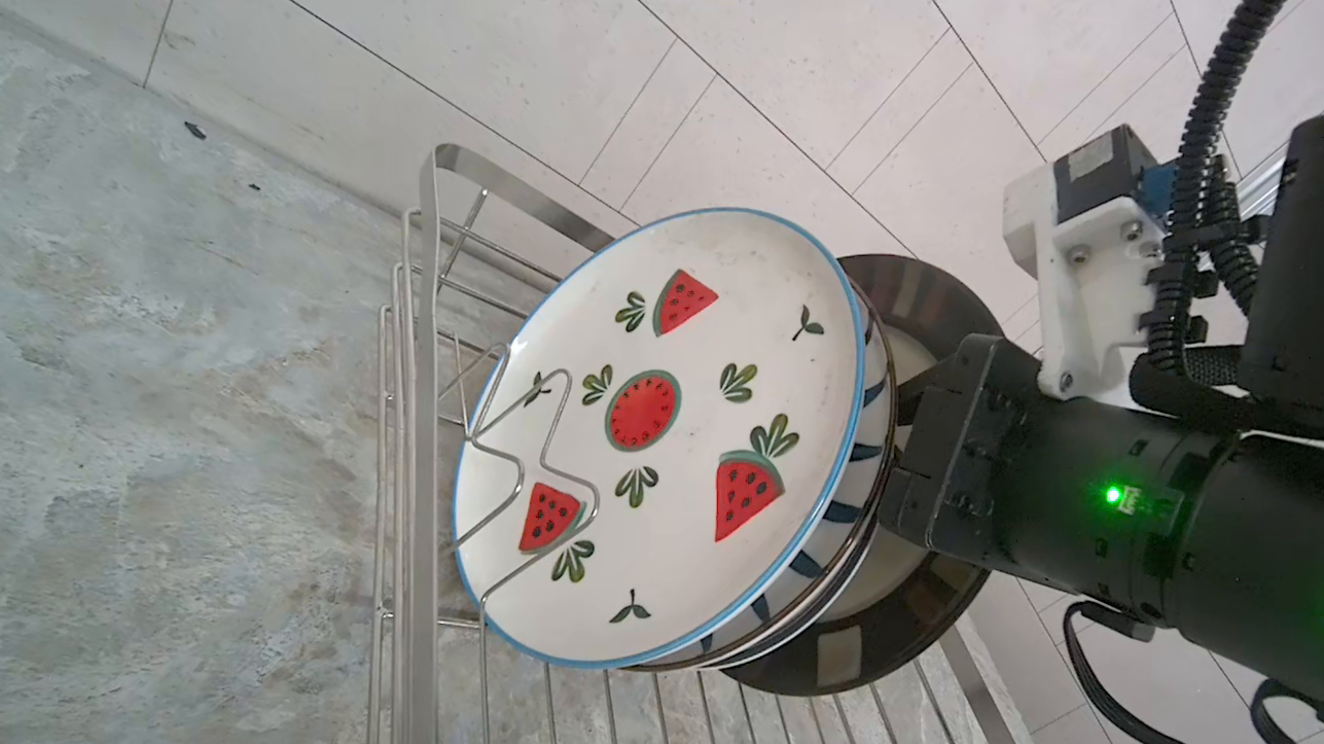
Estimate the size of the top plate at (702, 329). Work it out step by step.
Physical span ≈ 20.0 cm
Opposite edges: (570, 665), (757, 212)
Span in pixels = √((757 - 570)² + (665 - 212)²) = 490 px
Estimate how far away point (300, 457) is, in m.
0.305
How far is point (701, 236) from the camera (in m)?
0.336
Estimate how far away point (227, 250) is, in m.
0.345
